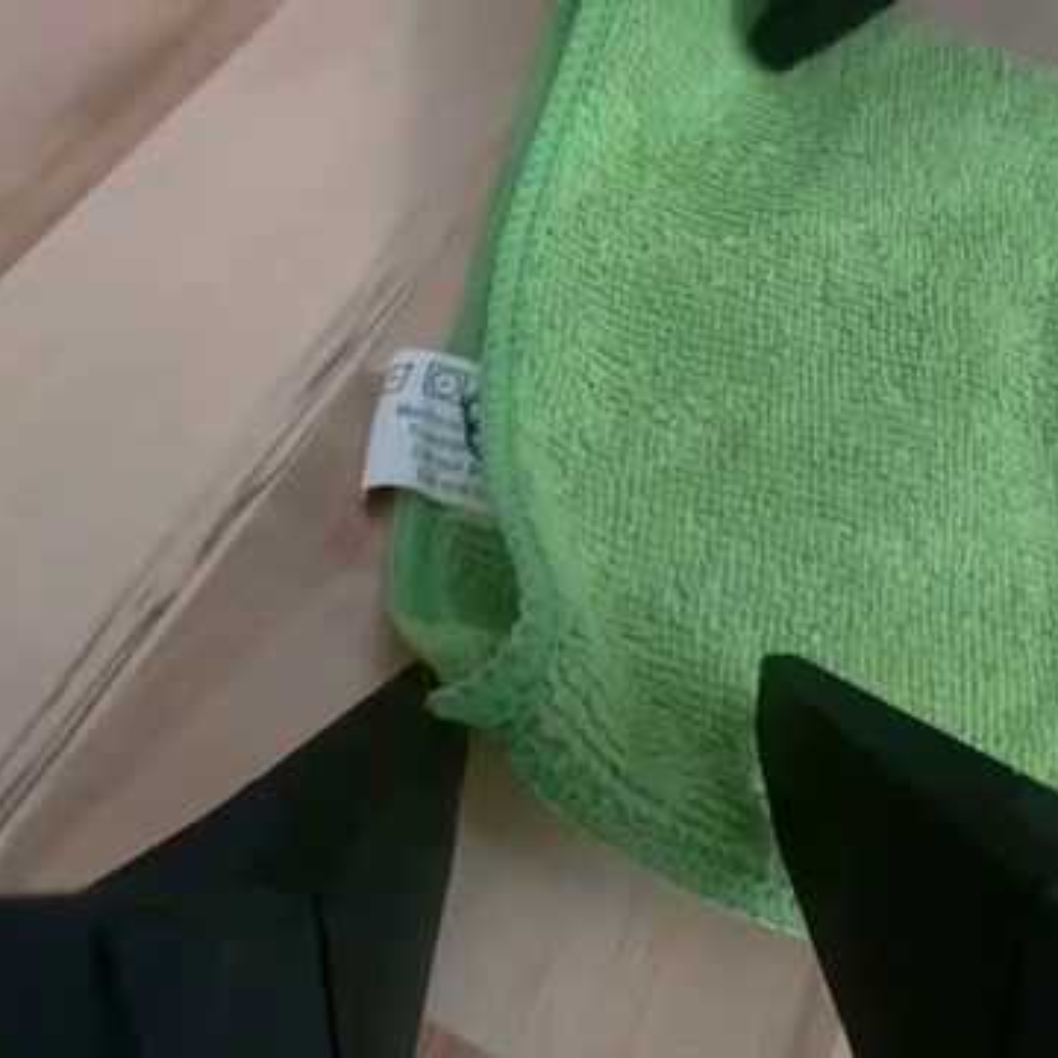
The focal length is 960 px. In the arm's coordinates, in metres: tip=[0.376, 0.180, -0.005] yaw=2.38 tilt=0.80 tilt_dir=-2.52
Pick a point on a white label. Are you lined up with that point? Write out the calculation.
White label: at (427, 433)
Going straight down, the gripper lands at: (614, 695)
Error right in the picture ≈ -0.023 m
Error up in the picture ≈ 0.032 m
Picture right, in the arm's axes = (cos(yaw), sin(yaw)) = (cos(2.38), sin(2.38)) = (-0.724, 0.690)
Picture up, in the arm's axes = (-sin(yaw), cos(yaw)) = (-0.690, -0.724)
Move = error right × picture right + error up × picture up = -0.023 × (-0.724, 0.690) + 0.032 × (-0.690, -0.724) = (-0.005, -0.039) m
New position = tip + move = (0.376, 0.180) + (-0.005, -0.039) = (0.371, 0.141) m
Length of the move = √((-0.005)² + (-0.039)²) = 0.039 m
Lined up (within 0.02 m)? 0.039 ≥ 0.02, so no
